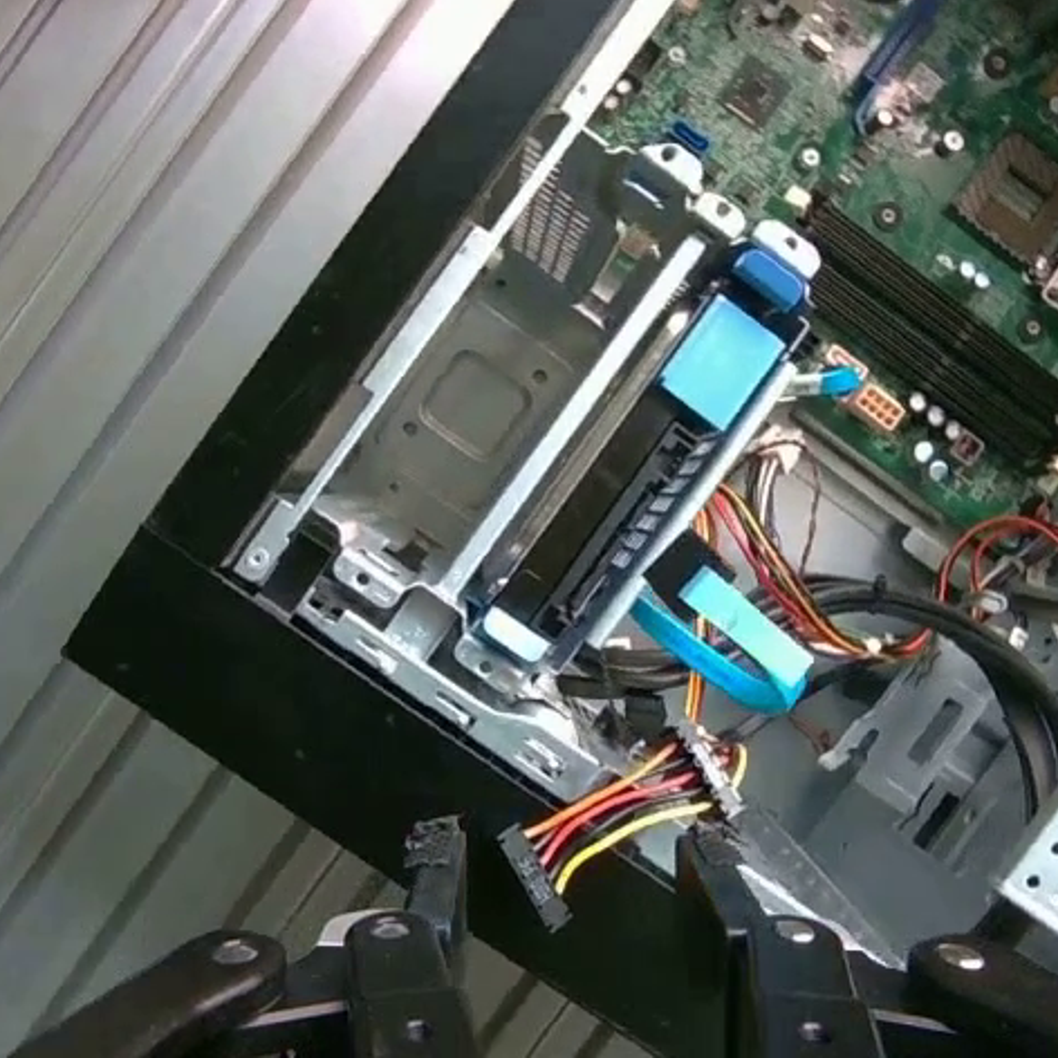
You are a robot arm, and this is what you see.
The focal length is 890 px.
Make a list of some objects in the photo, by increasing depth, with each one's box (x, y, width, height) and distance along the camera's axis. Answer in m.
multicolored power cable: [525, 742, 224, 155]; 0.203 m
silver metal bracket: [296, 590, 311, 210]; 0.206 m
silver metal bracket: [316, 495, 101, 115]; 0.214 m
silver metal bracket: [818, 650, 173, 166]; 0.323 m

